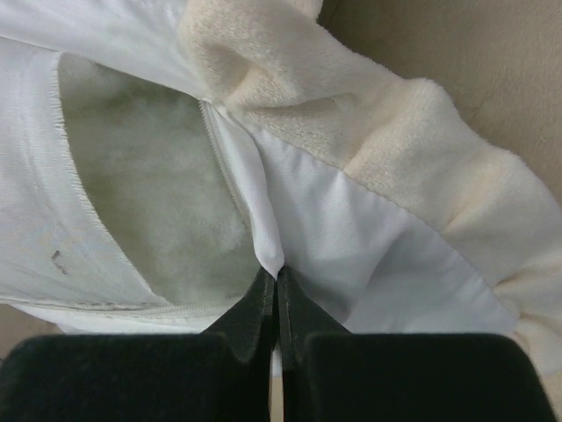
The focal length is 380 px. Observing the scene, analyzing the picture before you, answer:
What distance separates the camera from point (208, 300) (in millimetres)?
151

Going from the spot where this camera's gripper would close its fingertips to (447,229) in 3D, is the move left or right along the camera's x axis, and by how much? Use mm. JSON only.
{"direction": "right", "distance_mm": 63}

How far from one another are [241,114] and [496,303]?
4.98 inches

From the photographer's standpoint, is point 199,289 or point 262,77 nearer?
point 262,77

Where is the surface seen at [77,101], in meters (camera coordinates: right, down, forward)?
(-0.075, -0.040, 0.141)

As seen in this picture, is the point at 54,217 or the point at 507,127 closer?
the point at 54,217

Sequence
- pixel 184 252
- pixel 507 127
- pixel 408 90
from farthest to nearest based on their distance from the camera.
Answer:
pixel 507 127
pixel 184 252
pixel 408 90

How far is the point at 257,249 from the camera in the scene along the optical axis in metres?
0.132

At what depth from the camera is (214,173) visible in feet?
0.479

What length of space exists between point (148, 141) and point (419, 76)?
0.431 feet

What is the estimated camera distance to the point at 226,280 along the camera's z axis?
5.93 inches

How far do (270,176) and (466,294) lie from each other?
93 millimetres

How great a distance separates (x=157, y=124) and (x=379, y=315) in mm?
118

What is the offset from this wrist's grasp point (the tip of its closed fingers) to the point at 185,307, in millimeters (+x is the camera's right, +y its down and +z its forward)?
(-36, 10, 3)

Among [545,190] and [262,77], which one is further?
[545,190]

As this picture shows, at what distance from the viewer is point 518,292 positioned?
15.3cm

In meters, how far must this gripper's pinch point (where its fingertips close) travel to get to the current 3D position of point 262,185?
0.042

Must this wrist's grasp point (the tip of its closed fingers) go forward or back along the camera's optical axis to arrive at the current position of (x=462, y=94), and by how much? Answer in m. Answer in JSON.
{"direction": "forward", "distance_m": 0.031}

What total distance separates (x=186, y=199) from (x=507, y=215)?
12.0cm

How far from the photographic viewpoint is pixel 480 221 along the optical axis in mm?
138

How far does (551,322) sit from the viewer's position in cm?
15.9

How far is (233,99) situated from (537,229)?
0.122 meters

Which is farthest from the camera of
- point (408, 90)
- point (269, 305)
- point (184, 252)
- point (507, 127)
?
point (507, 127)

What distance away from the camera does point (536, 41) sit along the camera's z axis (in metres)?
0.161

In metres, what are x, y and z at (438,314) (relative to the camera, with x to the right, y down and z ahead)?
(0.066, 0.043, 0.159)

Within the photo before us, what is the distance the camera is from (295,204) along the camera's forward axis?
0.133 meters

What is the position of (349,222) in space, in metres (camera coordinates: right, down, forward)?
(0.024, 0.004, 0.134)
